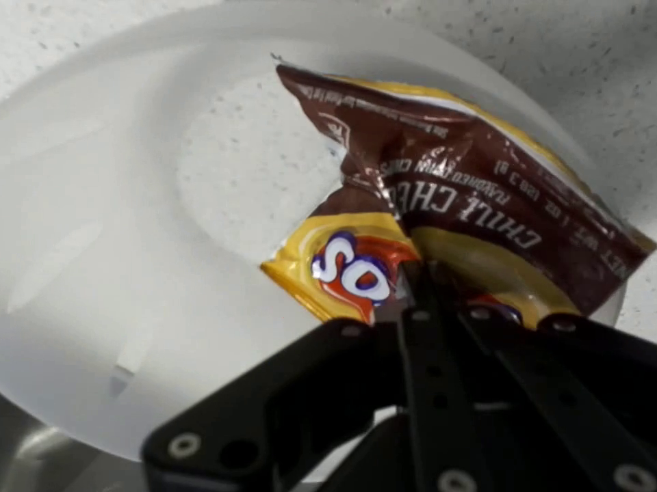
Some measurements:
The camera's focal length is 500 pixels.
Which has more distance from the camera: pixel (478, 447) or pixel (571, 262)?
pixel (571, 262)

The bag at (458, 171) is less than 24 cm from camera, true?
yep

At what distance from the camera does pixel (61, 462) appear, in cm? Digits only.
53

